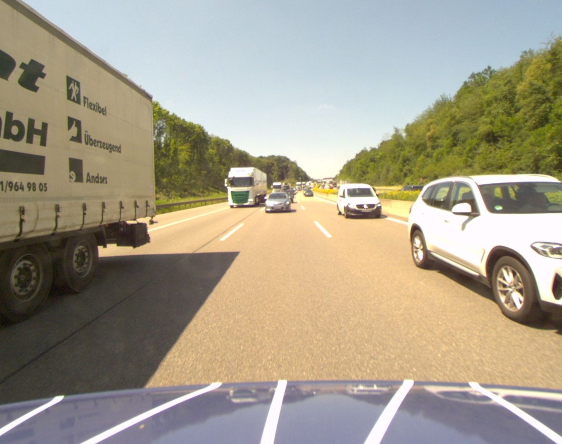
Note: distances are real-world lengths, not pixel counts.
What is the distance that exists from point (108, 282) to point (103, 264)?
2.09 meters

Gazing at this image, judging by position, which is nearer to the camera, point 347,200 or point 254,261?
point 254,261

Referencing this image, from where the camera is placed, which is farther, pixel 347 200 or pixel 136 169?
pixel 347 200

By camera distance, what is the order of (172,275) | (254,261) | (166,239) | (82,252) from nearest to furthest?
(82,252) → (172,275) → (254,261) → (166,239)

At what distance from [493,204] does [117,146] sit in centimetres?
719

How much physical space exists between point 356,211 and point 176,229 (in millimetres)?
9151

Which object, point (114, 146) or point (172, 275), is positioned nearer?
point (114, 146)

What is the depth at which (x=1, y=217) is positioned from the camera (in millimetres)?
4233

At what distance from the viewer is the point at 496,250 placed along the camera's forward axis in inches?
195

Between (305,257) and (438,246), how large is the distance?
12.6 feet

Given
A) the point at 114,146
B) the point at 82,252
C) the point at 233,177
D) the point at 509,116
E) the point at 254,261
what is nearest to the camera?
the point at 82,252

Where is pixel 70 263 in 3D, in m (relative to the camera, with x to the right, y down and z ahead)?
(-3.21, 0.62, 5.71)

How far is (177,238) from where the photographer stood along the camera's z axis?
540 inches

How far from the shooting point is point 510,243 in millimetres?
4802

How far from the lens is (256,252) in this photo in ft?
33.2

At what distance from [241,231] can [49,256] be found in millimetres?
9874

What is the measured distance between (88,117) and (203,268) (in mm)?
3789

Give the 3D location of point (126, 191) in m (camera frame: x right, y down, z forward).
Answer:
(-3.12, -0.62, 7.44)

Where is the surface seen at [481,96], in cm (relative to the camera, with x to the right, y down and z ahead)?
(3965, -2512, 7245)

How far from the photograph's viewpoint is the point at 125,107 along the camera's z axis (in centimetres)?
745

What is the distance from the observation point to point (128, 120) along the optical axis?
769cm

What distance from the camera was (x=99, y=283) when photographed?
731 cm

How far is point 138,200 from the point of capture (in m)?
8.12
